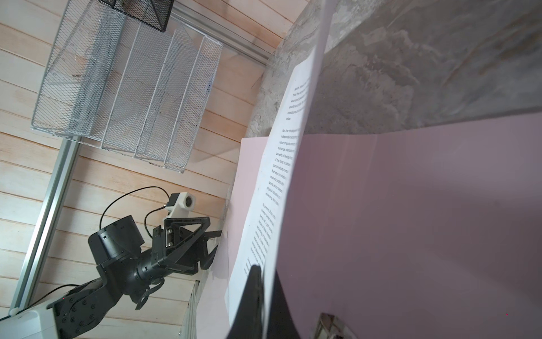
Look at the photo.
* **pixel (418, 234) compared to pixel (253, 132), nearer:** pixel (418, 234)
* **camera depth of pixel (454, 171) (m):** 0.077
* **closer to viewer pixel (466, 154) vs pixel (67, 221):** pixel (466, 154)
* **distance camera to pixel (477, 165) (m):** 0.072
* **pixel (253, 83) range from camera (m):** 0.632
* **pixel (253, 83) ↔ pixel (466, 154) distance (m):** 0.619
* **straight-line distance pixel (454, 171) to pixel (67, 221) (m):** 0.783
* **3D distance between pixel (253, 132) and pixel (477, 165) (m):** 0.416
